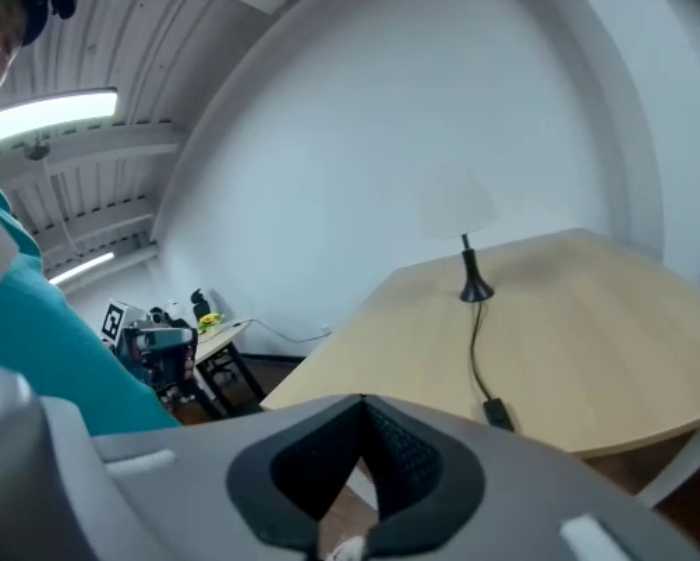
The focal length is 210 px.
**Looking at this photo, what's the depth of the surface at [499, 127] in cm? Number only.**
66.4

**For this image, determine the depth of the surface at [413, 156]. Report lengths in cm. Number only.**
88.5

**From where this photo was taken, how far away is the surface at [550, 221] in cm? Number only.**
67.5

**What's nearer the camera in this picture, the surface at [267, 313] or the surface at [386, 95]?**
surface at [386, 95]

**From where this photo was taken, how far away is the surface at [525, 124] in cm? Number only.**
60.7

**How far is the surface at [499, 127] from the surface at [267, 313] in cm? Number only.**
196.7

